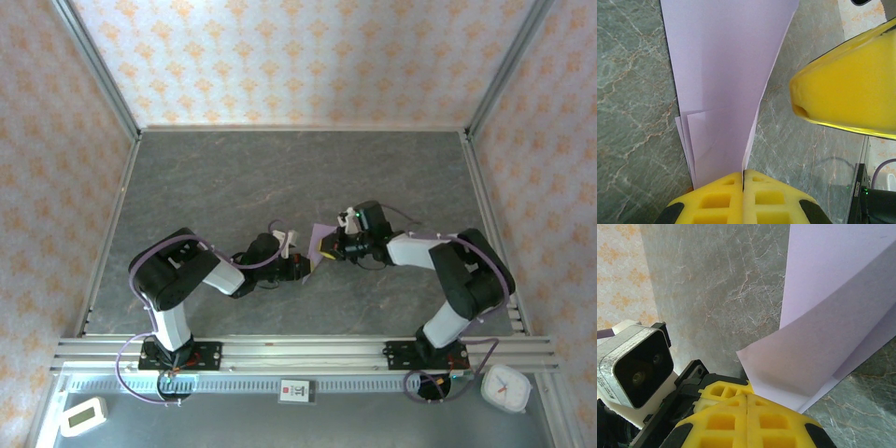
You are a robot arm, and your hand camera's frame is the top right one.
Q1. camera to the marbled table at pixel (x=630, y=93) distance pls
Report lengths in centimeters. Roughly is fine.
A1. 7 centimeters

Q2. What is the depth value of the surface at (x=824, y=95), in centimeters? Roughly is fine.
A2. 7 centimeters

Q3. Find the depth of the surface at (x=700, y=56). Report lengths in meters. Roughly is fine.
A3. 0.09 meters

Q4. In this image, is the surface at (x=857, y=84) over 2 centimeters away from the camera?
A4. yes

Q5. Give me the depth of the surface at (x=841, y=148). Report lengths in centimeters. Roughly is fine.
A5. 30 centimeters

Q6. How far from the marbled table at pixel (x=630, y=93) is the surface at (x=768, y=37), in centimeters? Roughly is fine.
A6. 12 centimeters

